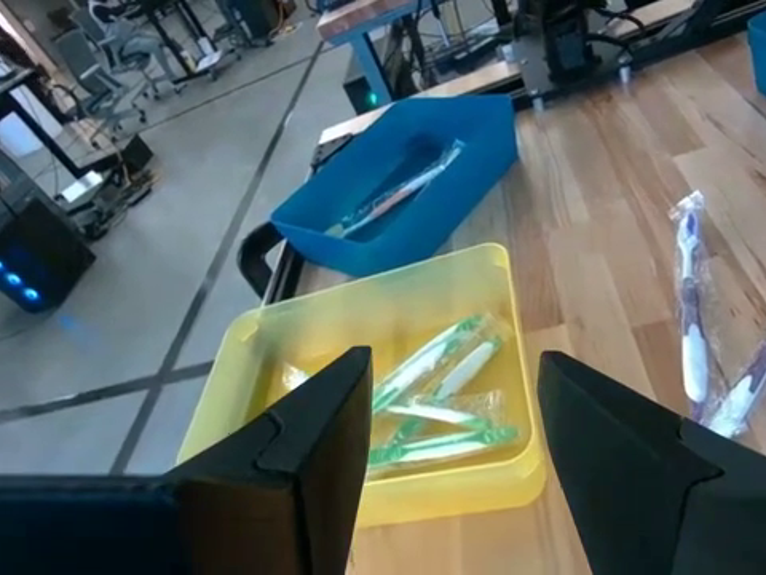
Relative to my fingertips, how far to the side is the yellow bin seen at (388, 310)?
Left by 3.2 cm
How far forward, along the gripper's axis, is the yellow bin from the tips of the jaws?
32.4 cm
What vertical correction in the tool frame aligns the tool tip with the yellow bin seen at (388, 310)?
Down by 11.5 cm
